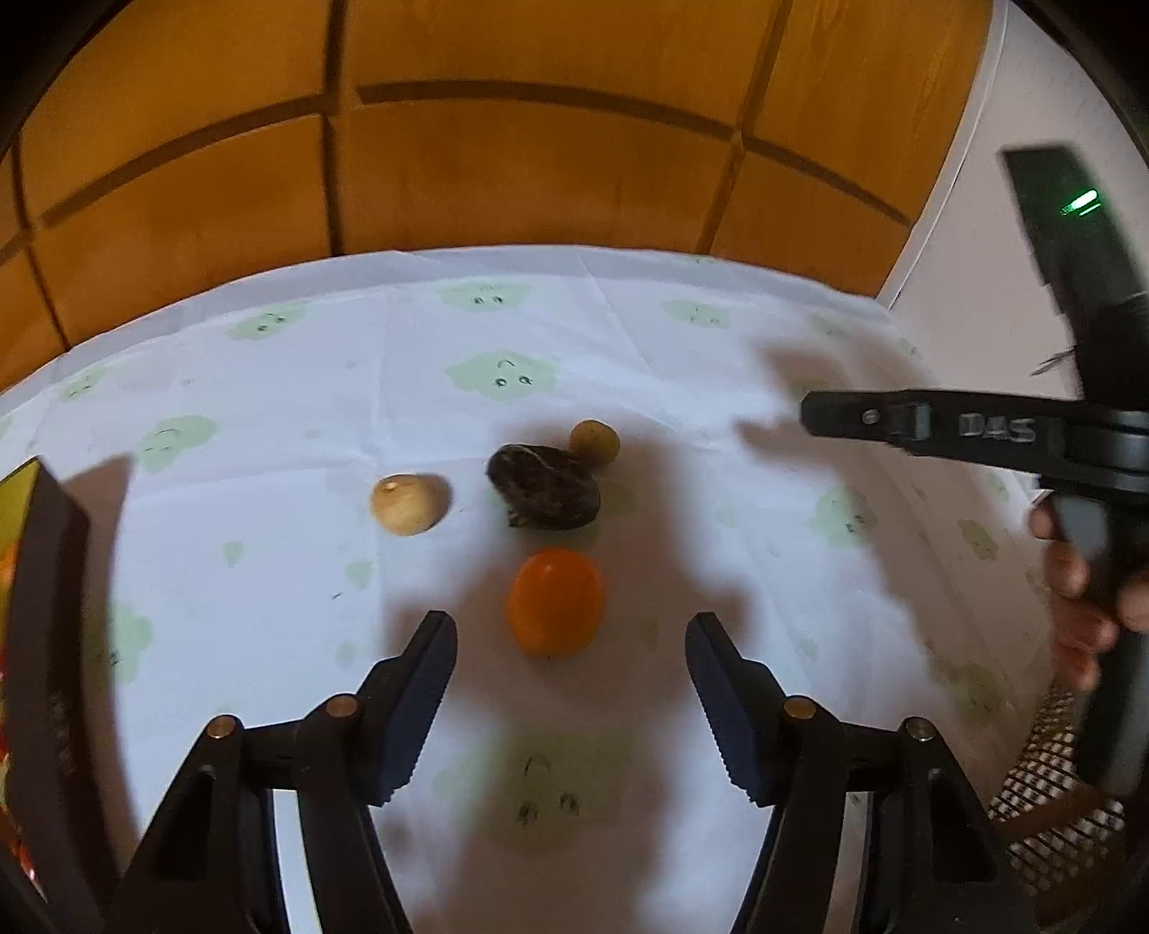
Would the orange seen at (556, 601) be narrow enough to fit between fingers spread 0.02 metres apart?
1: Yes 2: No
2
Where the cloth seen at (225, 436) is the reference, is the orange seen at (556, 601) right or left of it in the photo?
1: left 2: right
2
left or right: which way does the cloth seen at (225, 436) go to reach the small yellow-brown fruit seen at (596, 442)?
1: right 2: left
1
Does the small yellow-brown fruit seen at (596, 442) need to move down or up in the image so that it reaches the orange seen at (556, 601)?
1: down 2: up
1
